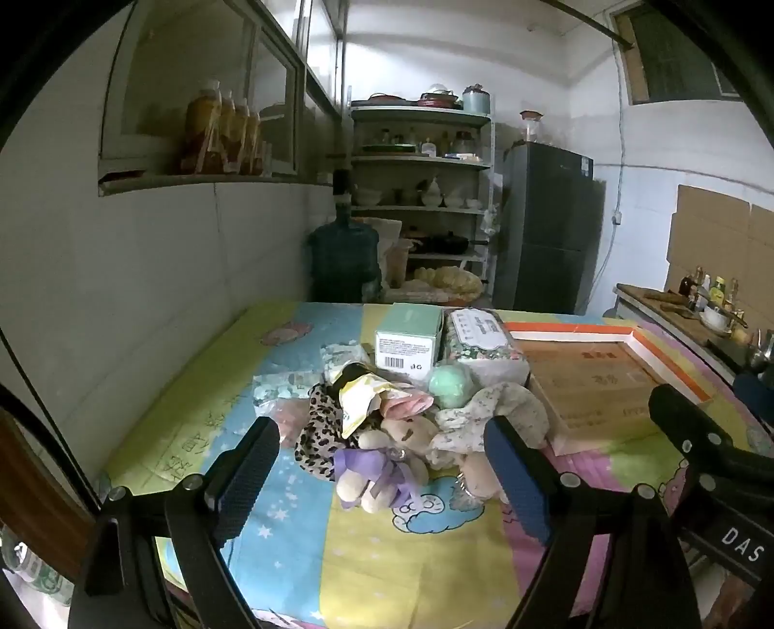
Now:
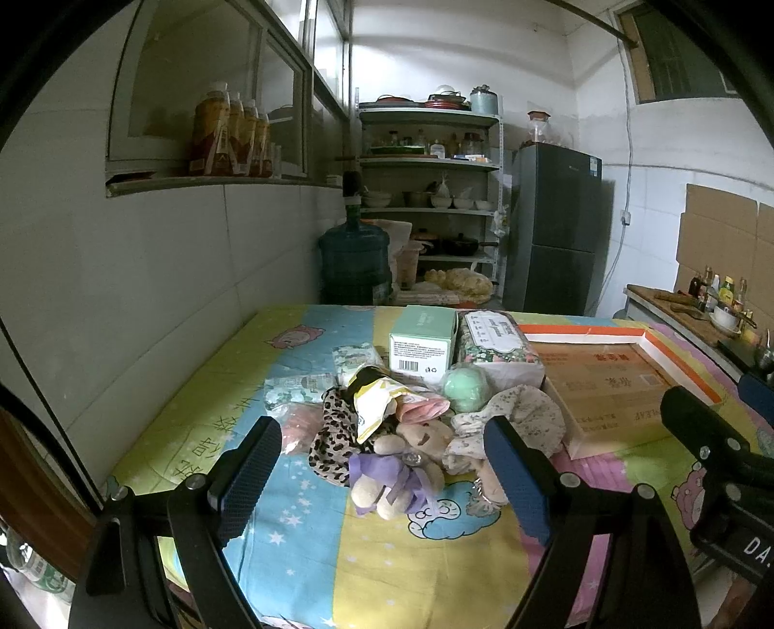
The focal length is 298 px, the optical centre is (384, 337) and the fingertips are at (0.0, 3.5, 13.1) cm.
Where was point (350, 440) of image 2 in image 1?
[336, 435]
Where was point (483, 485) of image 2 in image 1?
[465, 479]
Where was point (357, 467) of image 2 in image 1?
[342, 462]
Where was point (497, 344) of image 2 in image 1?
[482, 341]
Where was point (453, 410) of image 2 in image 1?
[438, 406]
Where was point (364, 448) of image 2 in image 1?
[348, 443]
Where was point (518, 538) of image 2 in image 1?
[502, 532]
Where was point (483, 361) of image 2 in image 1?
[467, 358]
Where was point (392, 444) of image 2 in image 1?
[377, 439]
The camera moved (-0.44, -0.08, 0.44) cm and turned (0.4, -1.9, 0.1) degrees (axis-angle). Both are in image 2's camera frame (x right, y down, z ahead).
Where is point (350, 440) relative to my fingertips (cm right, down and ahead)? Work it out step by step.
Match in image 1: (336, 435)
Lens distortion: small
Without the rotation = (336, 435) rotated by (-0.4, 1.9, -0.1) degrees = (346, 437)
Parallax in x = 346 - 350 = -4 px, too small to triangulate
Depth by eye ~ 22.5 cm
Right of the camera ~ -2.6 cm
Down from the camera ~ 8.1 cm
From the fingertips = (right, down, depth) - fingertips = (-2.6, 8.1, 22.5) - (0.0, 3.5, 13.1) = (-2.6, 4.6, 9.4) cm
Would the fingertips close on that exact spot? no
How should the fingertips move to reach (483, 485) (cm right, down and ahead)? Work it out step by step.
Match in image 1: (465, 479)
Lens distortion: too large to triangulate
Depth by eye ~ 18.2 cm
Right of the camera ~ 6.9 cm
Down from the camera ~ 10.3 cm
From the fingertips = (right, down, depth) - fingertips = (6.9, 10.3, 18.2) - (0.0, 3.5, 13.1) = (6.9, 6.8, 5.1) cm
Would the fingertips close on that exact spot? no
